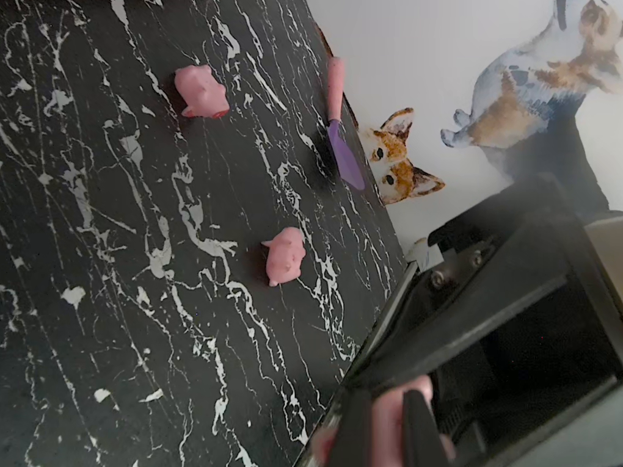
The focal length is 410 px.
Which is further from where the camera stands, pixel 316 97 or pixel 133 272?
pixel 316 97

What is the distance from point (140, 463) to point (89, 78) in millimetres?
220

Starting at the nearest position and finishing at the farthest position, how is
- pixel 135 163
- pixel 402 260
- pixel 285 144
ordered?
pixel 135 163 < pixel 285 144 < pixel 402 260

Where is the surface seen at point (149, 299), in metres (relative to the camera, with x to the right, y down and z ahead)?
(-0.098, 0.036, 0.288)

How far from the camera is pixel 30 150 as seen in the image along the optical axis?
0.252 m

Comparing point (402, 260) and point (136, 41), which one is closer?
point (136, 41)

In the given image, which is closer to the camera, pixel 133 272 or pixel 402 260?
pixel 133 272

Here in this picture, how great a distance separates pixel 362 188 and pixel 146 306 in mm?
343

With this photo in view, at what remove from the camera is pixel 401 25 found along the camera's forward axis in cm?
63.5

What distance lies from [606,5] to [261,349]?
0.630m

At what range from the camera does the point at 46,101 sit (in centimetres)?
26.4

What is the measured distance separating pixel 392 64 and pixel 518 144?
0.807 feet

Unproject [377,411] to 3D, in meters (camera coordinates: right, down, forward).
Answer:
(0.015, 0.035, 0.091)

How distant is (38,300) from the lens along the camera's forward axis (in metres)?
0.239

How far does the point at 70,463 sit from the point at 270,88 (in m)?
0.360

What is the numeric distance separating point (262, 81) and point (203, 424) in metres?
0.322

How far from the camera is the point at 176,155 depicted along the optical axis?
1.099 feet

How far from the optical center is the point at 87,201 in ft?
0.887

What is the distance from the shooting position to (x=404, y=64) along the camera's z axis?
65.1 centimetres

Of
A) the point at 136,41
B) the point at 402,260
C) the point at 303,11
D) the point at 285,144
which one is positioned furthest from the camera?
the point at 402,260

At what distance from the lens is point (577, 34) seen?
1.731 ft

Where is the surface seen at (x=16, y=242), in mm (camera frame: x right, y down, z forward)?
(-142, 2, 237)

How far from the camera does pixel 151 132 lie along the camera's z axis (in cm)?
32.1
